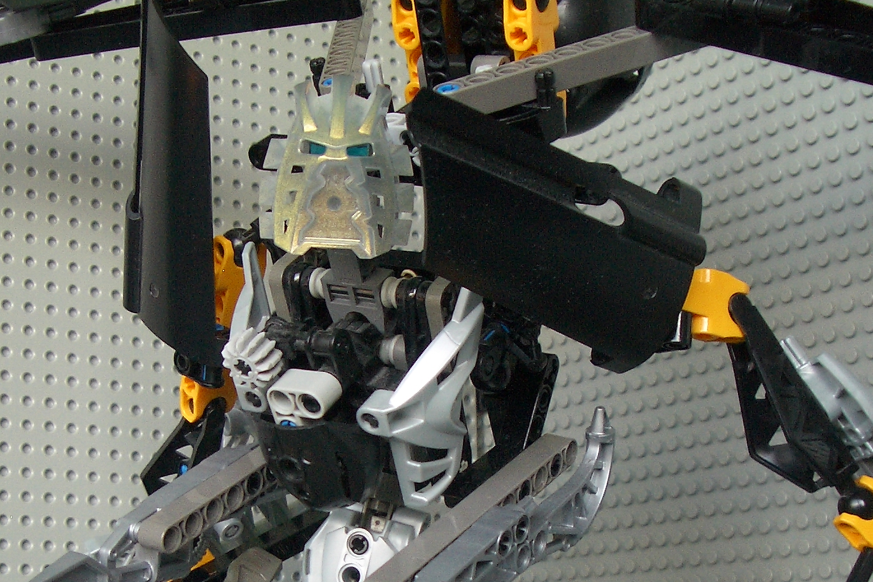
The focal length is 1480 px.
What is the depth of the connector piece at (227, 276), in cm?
39.7
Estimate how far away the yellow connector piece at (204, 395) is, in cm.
40.6
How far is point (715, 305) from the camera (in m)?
0.334
